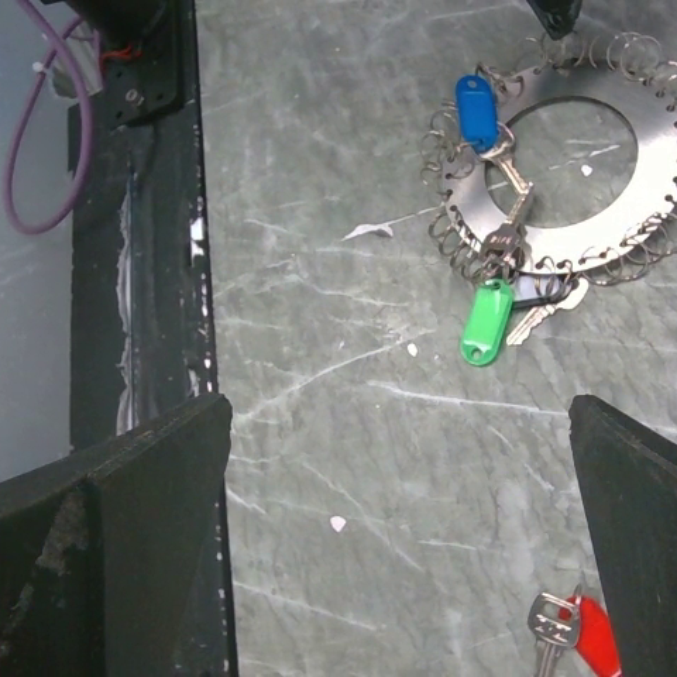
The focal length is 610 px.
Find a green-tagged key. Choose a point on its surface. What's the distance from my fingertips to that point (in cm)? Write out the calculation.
Where the fingertips would meet: at (394, 412), depth ≈ 14.9 cm
Green-tagged key: at (492, 295), depth ≈ 33.9 cm
Ahead = object depth - fingertip depth = 33.9 - 14.9 = 19.0 cm
Right of the fingertips ≈ 4.7 cm
Down from the fingertips ≈ -4.1 cm
Straight-line distance = sqrt(ahead^2 + right^2 + down^2) = sqrt(19.0^2 + 4.7^2 + (-4.1)^2) = 20.0 cm
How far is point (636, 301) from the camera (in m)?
0.320
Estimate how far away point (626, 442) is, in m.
0.110
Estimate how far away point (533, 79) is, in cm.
37.3
